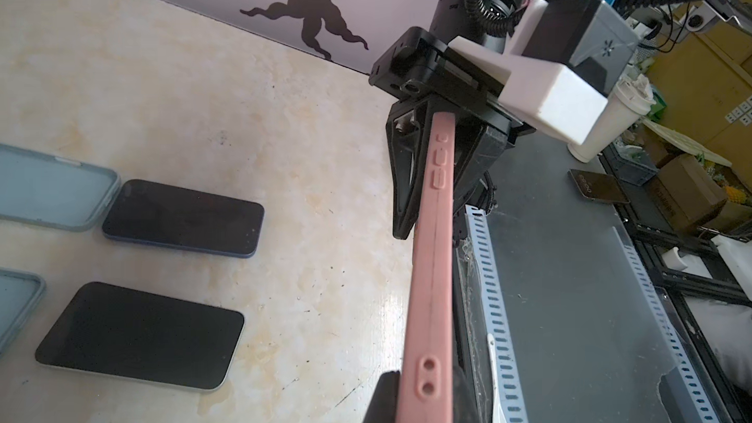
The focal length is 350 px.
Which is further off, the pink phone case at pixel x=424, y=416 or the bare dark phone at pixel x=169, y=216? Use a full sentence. Given the pink phone case at pixel x=424, y=416 and the bare dark phone at pixel x=169, y=216, the farther one from the lens is the bare dark phone.
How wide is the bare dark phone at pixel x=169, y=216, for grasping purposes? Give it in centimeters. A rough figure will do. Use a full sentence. Measured across, the bare dark phone at pixel x=169, y=216 comes to 7 cm.
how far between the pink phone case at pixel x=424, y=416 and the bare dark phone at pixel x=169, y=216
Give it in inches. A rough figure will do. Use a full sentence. A string stretched from the pink phone case at pixel x=424, y=416 to the bare dark phone at pixel x=169, y=216 would measure 17 in.
